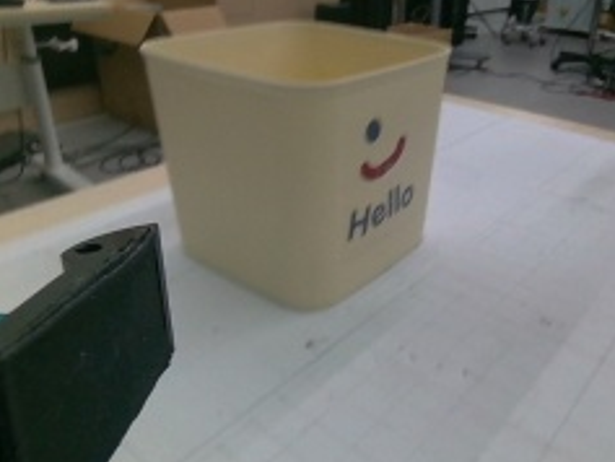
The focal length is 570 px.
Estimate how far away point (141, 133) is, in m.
2.28
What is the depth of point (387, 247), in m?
0.39
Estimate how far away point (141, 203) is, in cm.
48.2
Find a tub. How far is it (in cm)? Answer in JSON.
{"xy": [299, 151], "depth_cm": 29.6}
